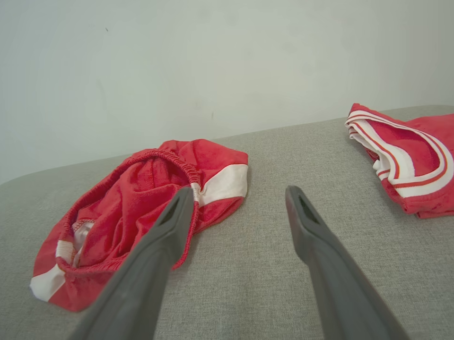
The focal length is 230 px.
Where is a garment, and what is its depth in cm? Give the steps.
Location: (109, 218)
Endpoints: (47, 301), (228, 149)
Span in pixels = sqrt((228 - 47)^2 + (301 - 149)^2) = 236 px
Actual span ≈ 23.4 cm
Depth = focal length * actual span / span in pixels = 230 * 23.4 / 236 = 22.8 cm
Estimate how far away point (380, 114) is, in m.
0.300
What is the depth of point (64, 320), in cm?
19.4
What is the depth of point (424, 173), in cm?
20.5
